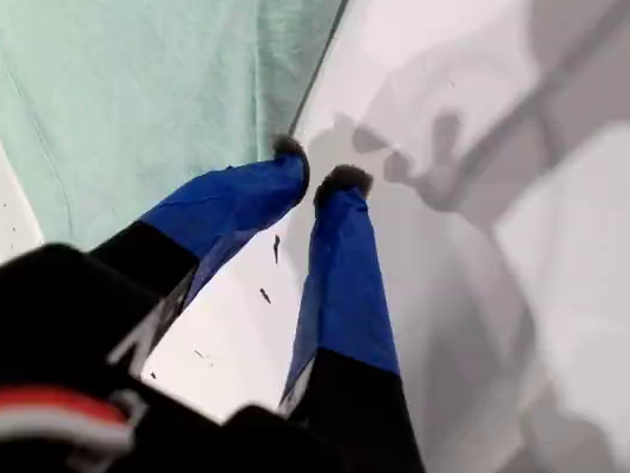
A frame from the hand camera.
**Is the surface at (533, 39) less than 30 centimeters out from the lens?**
Yes

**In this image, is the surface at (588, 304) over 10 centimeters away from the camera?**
Yes

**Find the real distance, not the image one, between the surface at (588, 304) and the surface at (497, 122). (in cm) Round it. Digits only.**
5

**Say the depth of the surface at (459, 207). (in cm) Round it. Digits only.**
15

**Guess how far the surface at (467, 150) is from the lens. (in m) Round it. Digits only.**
0.14

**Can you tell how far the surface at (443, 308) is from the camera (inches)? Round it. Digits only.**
6

